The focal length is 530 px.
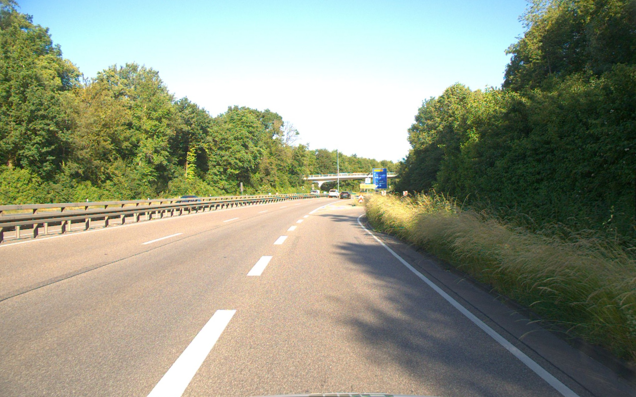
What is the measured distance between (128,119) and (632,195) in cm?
7592

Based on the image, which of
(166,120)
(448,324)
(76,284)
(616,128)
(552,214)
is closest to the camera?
(448,324)

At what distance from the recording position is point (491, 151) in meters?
20.7

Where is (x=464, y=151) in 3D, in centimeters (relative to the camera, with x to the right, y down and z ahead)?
(667, -198, 2530)

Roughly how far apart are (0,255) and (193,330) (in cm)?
887

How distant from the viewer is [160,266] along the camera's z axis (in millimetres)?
10762

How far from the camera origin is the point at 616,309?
5172mm

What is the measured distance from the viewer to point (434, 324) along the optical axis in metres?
6.43

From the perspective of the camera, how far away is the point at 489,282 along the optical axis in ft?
29.3

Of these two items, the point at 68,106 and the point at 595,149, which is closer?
the point at 595,149

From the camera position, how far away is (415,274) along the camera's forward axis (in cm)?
1036

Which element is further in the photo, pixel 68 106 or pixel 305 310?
pixel 68 106

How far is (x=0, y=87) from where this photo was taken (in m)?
52.4

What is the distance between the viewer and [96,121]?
5990cm

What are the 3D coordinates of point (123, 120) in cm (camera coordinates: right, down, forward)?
(-2960, -1052, 7942)

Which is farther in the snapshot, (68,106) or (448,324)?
(68,106)

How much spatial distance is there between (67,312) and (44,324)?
1.90ft

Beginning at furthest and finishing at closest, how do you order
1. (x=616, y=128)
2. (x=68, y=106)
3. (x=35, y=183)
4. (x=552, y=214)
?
1. (x=68, y=106)
2. (x=35, y=183)
3. (x=552, y=214)
4. (x=616, y=128)

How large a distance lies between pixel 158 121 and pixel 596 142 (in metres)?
71.1

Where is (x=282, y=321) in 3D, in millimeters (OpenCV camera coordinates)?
(-490, 1444, 6421)

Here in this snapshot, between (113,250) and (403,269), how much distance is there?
7.45 m

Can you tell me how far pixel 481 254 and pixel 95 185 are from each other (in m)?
67.0

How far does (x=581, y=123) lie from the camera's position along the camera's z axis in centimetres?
1494
